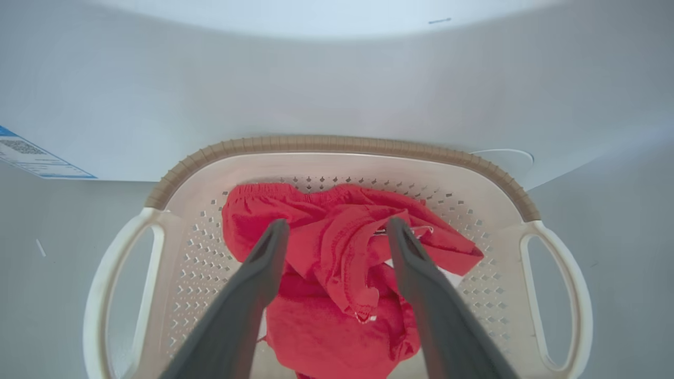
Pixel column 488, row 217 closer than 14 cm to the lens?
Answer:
Nope
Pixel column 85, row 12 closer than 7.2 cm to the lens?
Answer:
Nope
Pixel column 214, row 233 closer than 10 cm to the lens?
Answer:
Nope
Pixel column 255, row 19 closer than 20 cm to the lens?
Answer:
Yep
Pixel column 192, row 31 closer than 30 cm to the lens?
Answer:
Yep
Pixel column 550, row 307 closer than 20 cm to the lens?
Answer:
Nope
